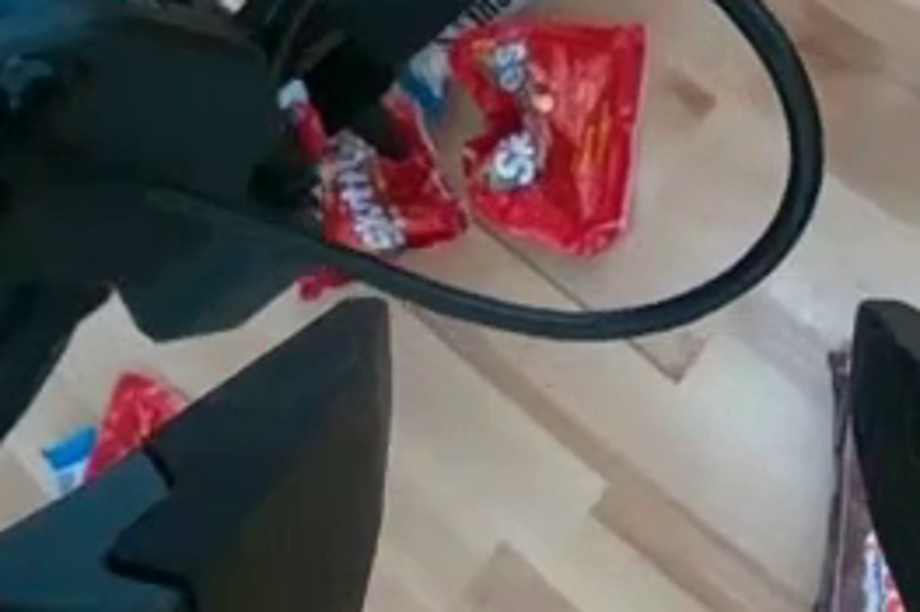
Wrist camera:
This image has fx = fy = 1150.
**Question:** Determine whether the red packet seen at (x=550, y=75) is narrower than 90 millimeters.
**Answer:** Yes

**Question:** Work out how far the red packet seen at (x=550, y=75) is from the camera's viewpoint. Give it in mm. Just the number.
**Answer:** 390

